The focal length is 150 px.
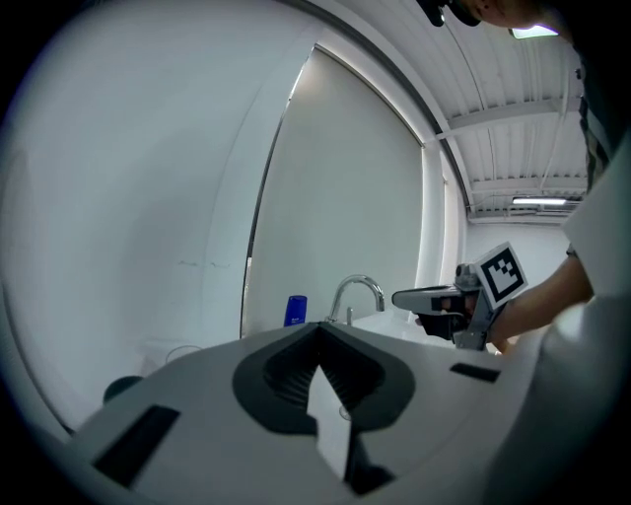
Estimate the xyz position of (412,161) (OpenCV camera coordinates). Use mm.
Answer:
(907, -858, 1134)

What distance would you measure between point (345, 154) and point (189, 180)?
0.695 m

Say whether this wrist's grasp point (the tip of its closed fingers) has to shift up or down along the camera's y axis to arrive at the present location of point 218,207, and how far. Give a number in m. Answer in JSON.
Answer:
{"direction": "up", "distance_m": 0.155}

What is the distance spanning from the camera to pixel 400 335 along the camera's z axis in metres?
0.574

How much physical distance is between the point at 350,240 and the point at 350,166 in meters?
0.388

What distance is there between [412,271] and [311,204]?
108.5cm

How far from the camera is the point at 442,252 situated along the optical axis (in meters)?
1.167

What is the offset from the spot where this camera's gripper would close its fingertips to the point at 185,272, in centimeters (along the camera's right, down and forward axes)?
(-29.7, -0.7, 15.7)

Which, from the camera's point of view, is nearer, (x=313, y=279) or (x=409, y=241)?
(x=313, y=279)

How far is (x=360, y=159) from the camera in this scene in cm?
73.9

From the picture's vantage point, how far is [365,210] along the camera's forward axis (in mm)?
767

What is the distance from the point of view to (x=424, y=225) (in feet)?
4.091

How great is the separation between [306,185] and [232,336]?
1.882 ft

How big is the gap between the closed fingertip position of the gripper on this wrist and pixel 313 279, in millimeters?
506

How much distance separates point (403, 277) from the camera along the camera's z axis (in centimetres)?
106.0

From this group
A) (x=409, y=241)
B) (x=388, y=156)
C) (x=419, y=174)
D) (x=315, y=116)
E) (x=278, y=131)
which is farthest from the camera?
(x=419, y=174)

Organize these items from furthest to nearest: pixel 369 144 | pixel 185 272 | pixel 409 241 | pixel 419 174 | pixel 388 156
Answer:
pixel 419 174 > pixel 409 241 > pixel 388 156 > pixel 369 144 > pixel 185 272

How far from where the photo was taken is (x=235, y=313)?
32.5 centimetres

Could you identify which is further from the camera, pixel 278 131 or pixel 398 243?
pixel 398 243

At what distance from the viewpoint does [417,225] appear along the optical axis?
1.170 metres

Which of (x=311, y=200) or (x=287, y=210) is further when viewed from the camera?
(x=311, y=200)

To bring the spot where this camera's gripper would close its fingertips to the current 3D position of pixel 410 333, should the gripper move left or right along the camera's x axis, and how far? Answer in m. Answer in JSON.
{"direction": "right", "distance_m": 0.432}

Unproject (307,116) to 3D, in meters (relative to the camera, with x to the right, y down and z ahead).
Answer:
(-0.043, -0.630, 0.552)

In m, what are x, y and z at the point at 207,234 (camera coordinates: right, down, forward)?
(-0.244, -0.040, 0.290)

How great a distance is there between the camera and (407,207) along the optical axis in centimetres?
105.0

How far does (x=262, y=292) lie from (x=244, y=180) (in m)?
0.367

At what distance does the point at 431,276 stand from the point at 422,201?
72.7cm
